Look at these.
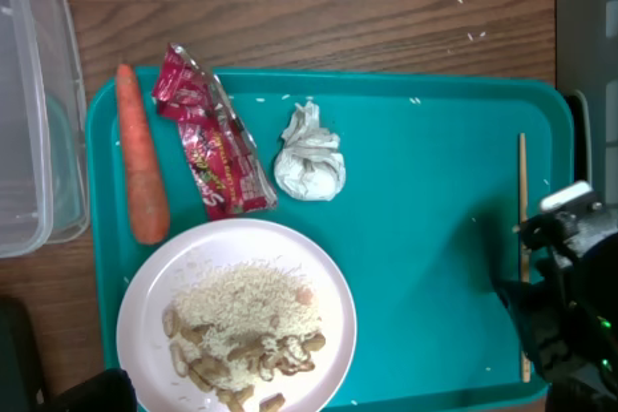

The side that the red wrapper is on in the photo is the left.
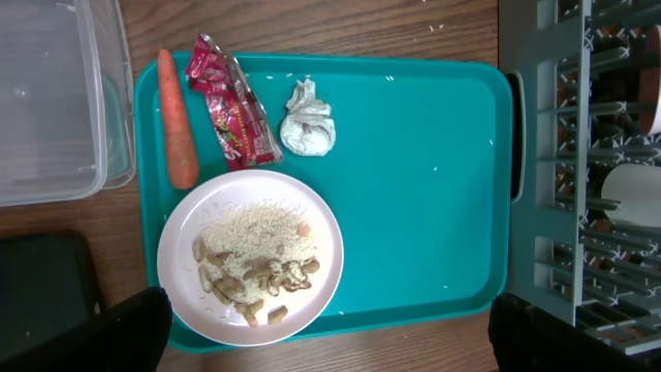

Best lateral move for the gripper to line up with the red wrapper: left.
